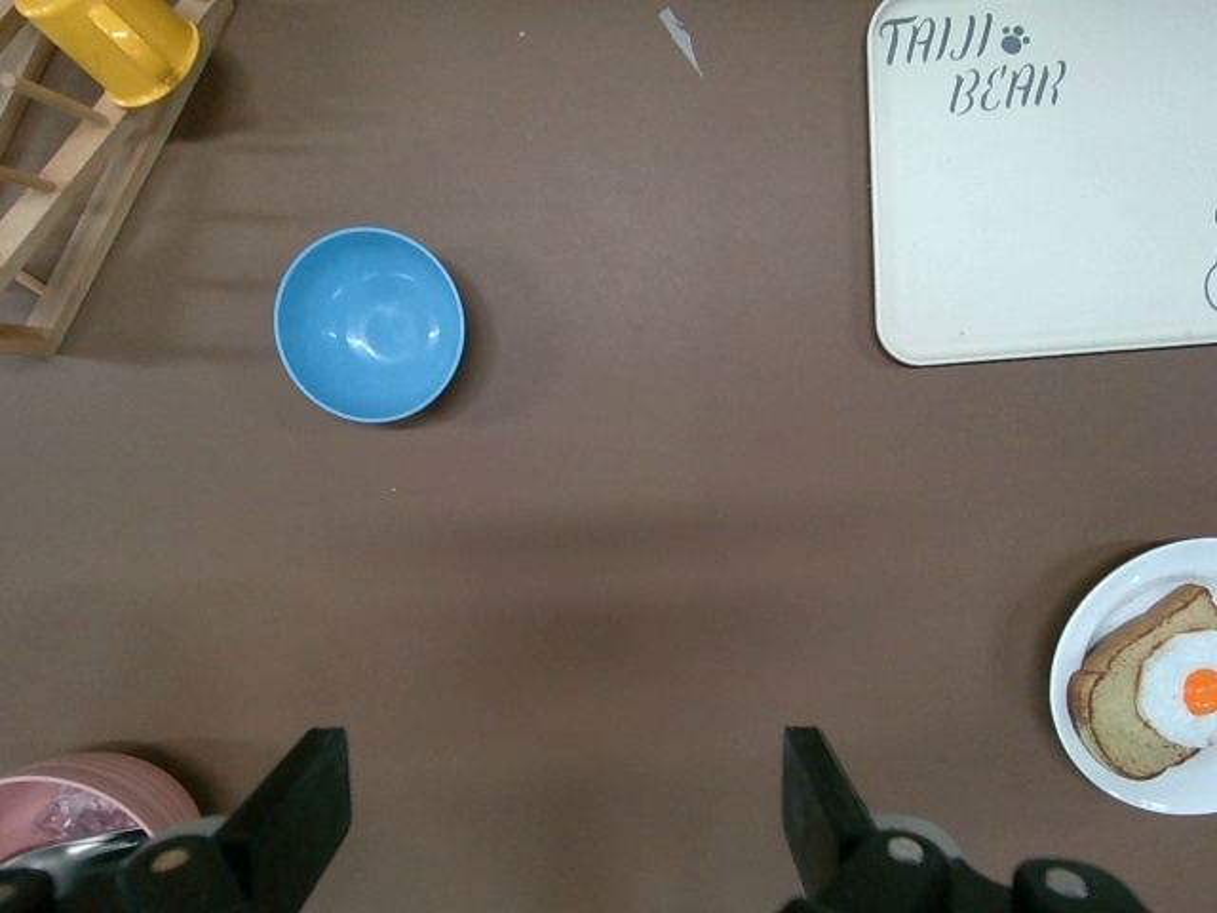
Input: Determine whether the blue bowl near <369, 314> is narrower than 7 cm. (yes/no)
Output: No.
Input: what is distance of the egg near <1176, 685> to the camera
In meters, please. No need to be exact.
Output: Roughly 0.55 m from the viewpoint.
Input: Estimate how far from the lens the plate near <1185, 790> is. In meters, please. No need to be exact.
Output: Maybe 0.57 m.
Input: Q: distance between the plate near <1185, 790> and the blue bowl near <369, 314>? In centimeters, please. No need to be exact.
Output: Approximately 73 cm.
